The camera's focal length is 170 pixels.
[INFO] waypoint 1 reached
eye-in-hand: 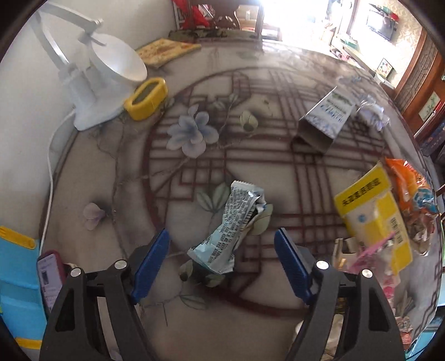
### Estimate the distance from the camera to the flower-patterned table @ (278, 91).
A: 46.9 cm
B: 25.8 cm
B

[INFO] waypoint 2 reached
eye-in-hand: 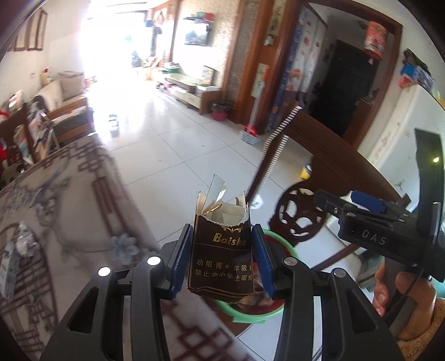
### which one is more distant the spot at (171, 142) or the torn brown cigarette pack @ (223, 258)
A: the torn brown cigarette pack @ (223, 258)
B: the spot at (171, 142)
B

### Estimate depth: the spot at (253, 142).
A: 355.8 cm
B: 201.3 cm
B

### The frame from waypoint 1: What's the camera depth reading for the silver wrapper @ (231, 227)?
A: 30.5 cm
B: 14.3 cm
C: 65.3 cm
B

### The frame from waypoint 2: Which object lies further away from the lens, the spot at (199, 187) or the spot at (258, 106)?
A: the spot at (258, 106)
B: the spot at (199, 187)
A

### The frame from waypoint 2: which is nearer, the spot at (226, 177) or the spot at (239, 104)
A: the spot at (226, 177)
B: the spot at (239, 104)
A

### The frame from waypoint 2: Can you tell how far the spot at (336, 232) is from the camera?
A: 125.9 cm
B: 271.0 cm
A

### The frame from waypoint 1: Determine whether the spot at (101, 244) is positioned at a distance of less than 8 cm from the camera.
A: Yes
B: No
B

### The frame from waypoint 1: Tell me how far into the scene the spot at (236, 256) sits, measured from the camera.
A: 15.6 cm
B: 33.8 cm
A

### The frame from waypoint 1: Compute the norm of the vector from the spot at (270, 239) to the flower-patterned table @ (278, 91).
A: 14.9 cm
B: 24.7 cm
B

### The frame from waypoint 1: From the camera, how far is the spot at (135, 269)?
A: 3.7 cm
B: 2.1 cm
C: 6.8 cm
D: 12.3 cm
C

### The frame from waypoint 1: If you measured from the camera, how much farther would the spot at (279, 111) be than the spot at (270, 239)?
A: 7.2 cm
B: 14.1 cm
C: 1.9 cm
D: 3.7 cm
A

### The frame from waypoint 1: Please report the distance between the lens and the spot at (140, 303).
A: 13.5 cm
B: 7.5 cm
A

